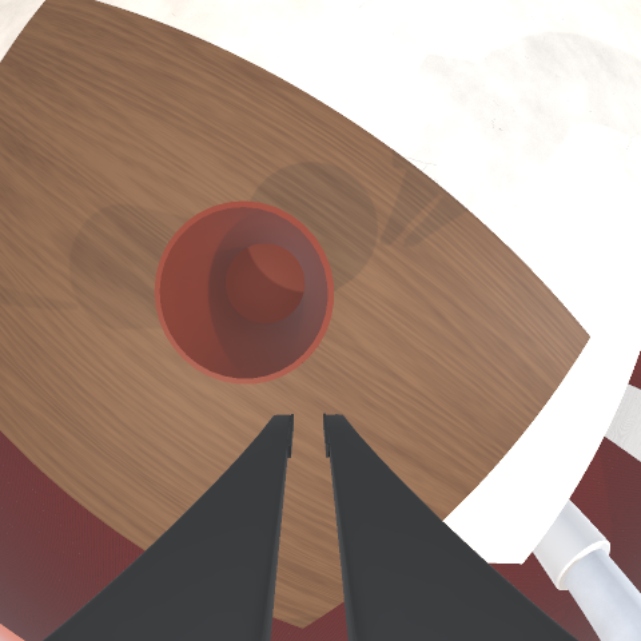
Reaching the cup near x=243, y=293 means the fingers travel 0.046 meters to the left, 0.034 meters up and 0.141 meters forward.
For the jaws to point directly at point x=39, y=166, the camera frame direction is up.
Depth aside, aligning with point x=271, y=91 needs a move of 0.027 meters to the left and 0.188 meters up.
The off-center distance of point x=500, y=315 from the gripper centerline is 0.151 meters to the right.
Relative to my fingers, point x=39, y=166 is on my left.
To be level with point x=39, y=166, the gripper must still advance 0.146 meters.
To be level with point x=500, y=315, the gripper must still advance 0.141 meters.
